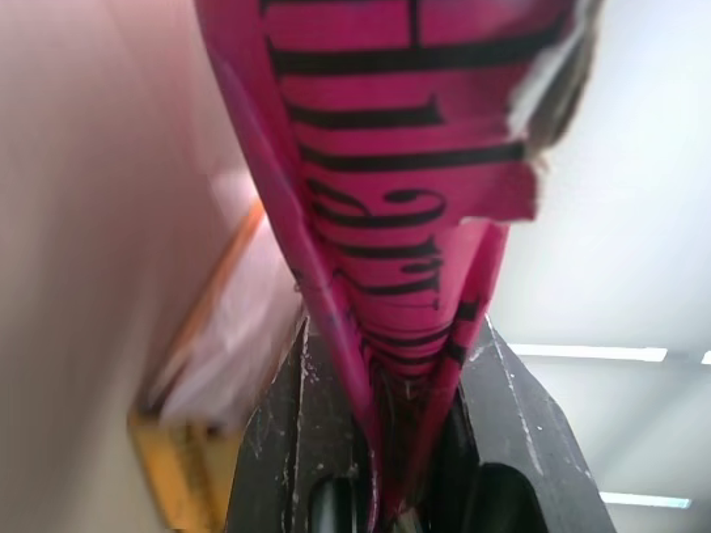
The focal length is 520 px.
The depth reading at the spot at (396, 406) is 2.7 in.
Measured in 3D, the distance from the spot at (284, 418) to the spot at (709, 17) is 38.9 in.
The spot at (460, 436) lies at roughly 2.5 in from the camera.
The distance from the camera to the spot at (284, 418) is 2.6 in.
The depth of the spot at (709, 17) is 31.4 in.
